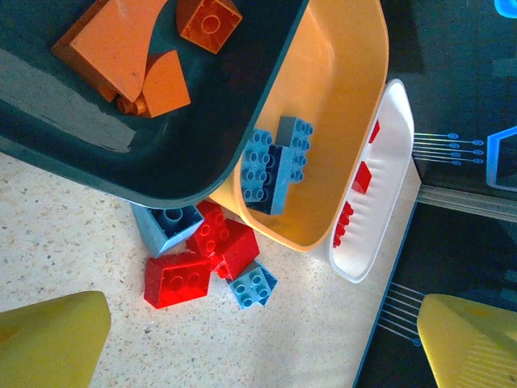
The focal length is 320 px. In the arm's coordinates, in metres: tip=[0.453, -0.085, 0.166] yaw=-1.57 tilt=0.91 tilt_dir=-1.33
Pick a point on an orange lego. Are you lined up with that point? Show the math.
Orange lego: at (205, 22)
Spot straight below the gripper: (65, 205)
Error right in the picture ≈ 0.092 m
Error up in the picture ≈ 0.110 m
Picture right, in the arm's axes = (cos(yaw), sin(yaw)) = (cos(-1.57), sin(-1.57)) = (0.001, -1.000)
Picture up, in the arm's axes = (-sin(yaw), cos(yaw)) = (1.000, 0.001)
Move = error right × picture right + error up × picture up = 0.092 × (0.001, -1.000) + 0.110 × (1.000, 0.001) = (0.110, -0.092) m
New position = tip + move = (0.453, -0.085) + (0.110, -0.092) = (0.563, -0.177) m
Length of the move = √(0.110² + (-0.092)²) = 0.143 m
Lined up (within 0.02 m)? 0.143 ≥ 0.02, so no
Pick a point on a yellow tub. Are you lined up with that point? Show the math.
Yellow tub: at (329, 84)
Spot straight below the gripper: (65, 205)
Error right in the picture ≈ 0.285 m
Error up in the picture ≈ 0.078 m
Picture right, in the arm's axes = (cos(yaw), sin(yaw)) = (cos(-1.57), sin(-1.57)) = (0.001, -1.000)
Picture up, in the arm's axes = (-sin(yaw), cos(yaw)) = (1.000, 0.001)
Move = error right × picture right + error up × picture up = 0.285 × (0.001, -1.000) + 0.078 × (1.000, 0.001) = (0.078, -0.285) m
New position = tip + move = (0.453, -0.085) + (0.078, -0.285) = (0.531, -0.370) m
Length of the move = √(0.078² + (-0.285)²) = 0.295 m
Lined up (within 0.02 m)? 0.295 ≥ 0.02, so no
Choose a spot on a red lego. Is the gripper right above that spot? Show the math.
Red lego: at (176, 278)
Spot straight below the gripper: (65, 205)
Error right in the picture ≈ 0.058 m
Error up in the picture ≈ -0.068 m
Picture right, in the arm's axes = (cos(yaw), sin(yaw)) = (cos(-1.57), sin(-1.57)) = (0.001, -1.000)
Picture up, in the arm's axes = (-sin(yaw), cos(yaw)) = (1.000, 0.001)
Move = error right × picture right + error up × picture up = 0.058 × (0.001, -1.000) + (-0.068) × (1.000, 0.001) = (-0.068, -0.058) m
New position = tip + move = (0.453, -0.085) + (-0.068, -0.058) = (0.385, -0.143) m
Length of the move = √((-0.068)² + (-0.058)²) = 0.089 m
Lined up (within 0.02 m)? 0.089 ≥ 0.02, so no
